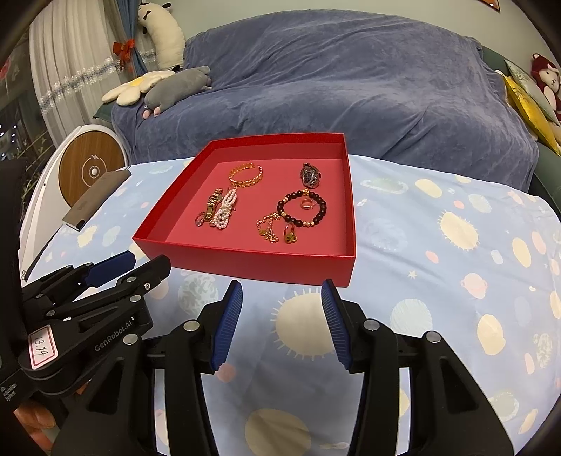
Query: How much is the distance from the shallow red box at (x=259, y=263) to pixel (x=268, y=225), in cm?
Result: 8.2
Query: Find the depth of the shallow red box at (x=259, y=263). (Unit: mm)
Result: 185
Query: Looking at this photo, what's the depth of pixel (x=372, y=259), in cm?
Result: 20.7
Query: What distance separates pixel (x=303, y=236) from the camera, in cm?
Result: 24.3
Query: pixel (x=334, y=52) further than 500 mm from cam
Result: yes
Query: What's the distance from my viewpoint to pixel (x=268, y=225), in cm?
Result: 26.0
